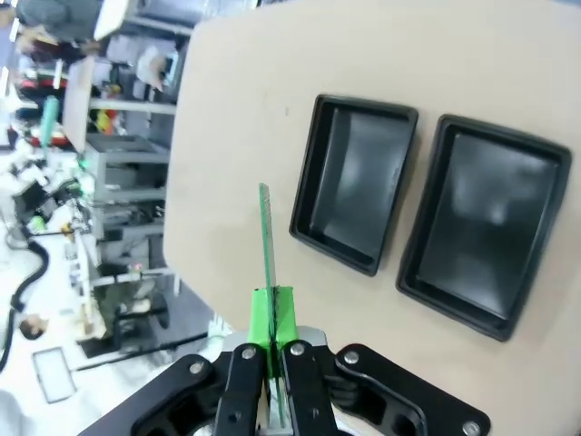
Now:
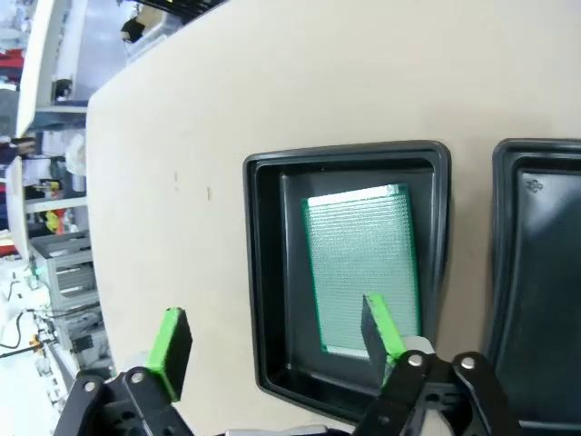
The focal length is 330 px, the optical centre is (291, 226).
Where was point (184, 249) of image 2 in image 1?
[259, 146]
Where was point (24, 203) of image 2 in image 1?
[90, 100]
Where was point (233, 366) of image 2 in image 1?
[272, 228]
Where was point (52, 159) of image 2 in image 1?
[113, 64]
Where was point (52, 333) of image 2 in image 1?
[85, 222]
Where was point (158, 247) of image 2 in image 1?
[238, 143]
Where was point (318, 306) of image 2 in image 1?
[337, 189]
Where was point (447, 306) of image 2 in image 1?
[406, 199]
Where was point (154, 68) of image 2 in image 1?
[261, 22]
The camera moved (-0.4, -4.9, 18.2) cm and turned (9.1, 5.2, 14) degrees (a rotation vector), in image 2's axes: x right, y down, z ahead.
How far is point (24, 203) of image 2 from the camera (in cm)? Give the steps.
Match in image 1: (90, 100)
Lens distortion: too large to triangulate
Depth ≈ 139.9 cm
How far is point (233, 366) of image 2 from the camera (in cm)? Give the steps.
Match in image 1: (272, 228)
Lens distortion: too large to triangulate
Depth ≈ 32.0 cm
